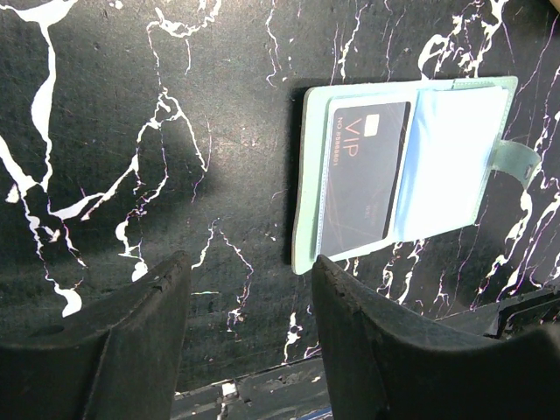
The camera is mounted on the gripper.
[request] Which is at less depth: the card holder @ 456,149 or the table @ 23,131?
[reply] The table
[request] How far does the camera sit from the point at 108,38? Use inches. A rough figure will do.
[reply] Around 5 in
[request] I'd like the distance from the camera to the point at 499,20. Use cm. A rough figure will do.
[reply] Around 23 cm
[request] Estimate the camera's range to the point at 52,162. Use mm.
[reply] Around 144 mm
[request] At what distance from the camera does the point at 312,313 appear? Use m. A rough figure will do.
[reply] Around 0.25 m
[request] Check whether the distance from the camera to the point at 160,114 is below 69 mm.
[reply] Nope
